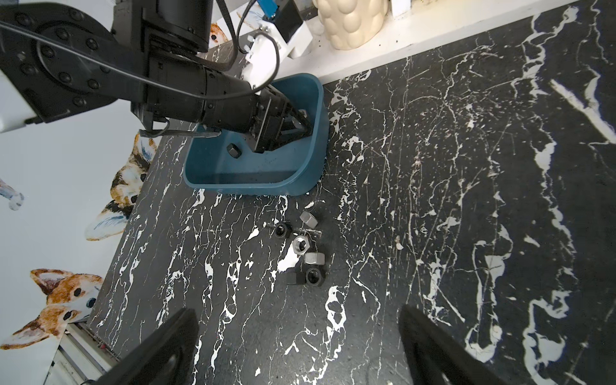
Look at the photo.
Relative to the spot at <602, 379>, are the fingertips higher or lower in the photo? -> Higher.
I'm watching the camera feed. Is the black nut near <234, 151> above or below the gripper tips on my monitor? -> Above.
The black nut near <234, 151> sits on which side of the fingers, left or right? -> Left.
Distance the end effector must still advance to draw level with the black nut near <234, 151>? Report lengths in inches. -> 13 inches.
